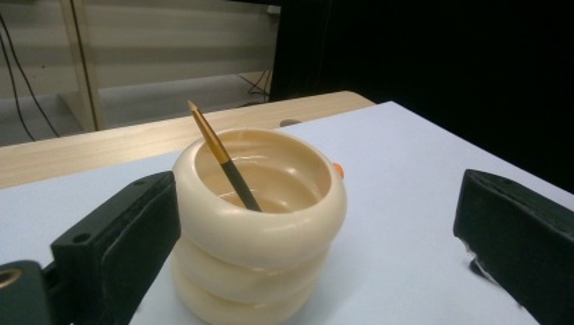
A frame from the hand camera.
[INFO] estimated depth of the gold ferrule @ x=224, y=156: 171 mm
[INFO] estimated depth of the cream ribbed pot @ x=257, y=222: 135 mm
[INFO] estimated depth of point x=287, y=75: 1412 mm
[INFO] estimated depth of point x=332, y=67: 1359 mm
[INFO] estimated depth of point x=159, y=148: 350 mm
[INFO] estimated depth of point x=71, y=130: 1311 mm
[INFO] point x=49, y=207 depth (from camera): 228 mm
